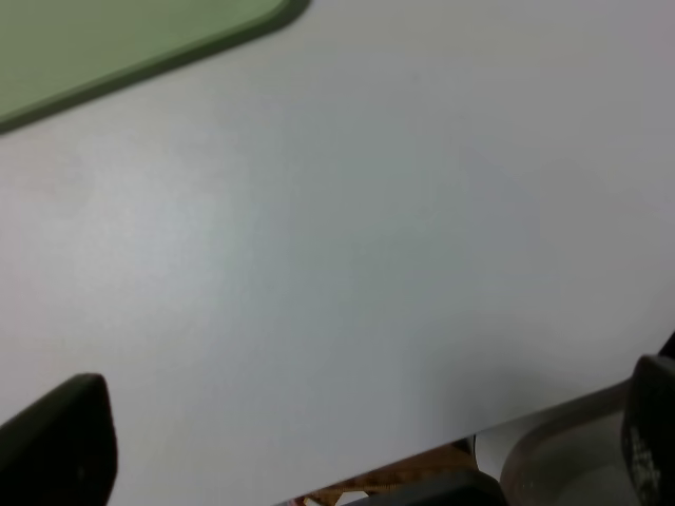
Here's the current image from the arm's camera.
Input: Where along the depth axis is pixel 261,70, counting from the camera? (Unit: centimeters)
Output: around 33.4 centimeters
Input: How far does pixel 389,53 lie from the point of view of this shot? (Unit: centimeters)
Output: around 32.6 centimeters
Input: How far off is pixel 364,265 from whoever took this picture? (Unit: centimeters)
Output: around 32.8 centimeters
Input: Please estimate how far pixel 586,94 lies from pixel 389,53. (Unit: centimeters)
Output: around 10.0 centimeters
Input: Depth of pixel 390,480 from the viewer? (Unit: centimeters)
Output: around 32.6 centimeters
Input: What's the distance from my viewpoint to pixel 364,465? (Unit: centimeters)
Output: around 32.6 centimeters
